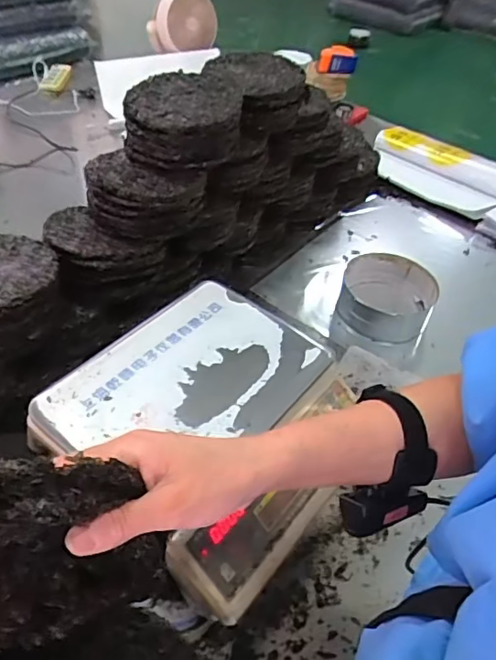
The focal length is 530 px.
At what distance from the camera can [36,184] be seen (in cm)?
153.3

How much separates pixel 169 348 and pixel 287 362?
0.509 feet

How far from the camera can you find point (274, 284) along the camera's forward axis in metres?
1.272

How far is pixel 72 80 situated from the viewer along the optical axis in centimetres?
196.8

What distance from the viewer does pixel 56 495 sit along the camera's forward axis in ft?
0.870

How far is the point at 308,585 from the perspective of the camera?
0.771 m

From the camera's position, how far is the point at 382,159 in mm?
1685

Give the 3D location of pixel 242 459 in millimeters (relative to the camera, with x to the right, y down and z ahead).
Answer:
(-4, 78, 316)

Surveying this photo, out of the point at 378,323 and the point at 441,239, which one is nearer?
the point at 378,323

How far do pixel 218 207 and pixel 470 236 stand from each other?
820 millimetres

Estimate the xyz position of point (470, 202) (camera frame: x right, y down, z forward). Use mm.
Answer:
(681, -390, 1602)

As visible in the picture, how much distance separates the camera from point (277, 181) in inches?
47.48

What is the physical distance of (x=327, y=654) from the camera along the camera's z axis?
70.1 cm

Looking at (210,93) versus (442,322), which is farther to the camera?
(442,322)

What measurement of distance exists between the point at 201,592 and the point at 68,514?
345 mm

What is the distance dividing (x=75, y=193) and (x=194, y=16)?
99.3cm

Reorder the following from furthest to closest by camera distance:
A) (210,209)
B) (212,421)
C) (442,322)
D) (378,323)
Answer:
(442,322) > (378,323) > (210,209) > (212,421)

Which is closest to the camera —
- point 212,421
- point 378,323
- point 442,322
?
point 212,421

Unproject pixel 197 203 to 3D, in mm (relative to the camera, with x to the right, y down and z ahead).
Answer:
(-91, -227, 941)

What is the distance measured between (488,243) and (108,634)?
4.593 feet

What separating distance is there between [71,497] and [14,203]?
56.62 inches

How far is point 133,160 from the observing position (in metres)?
0.953
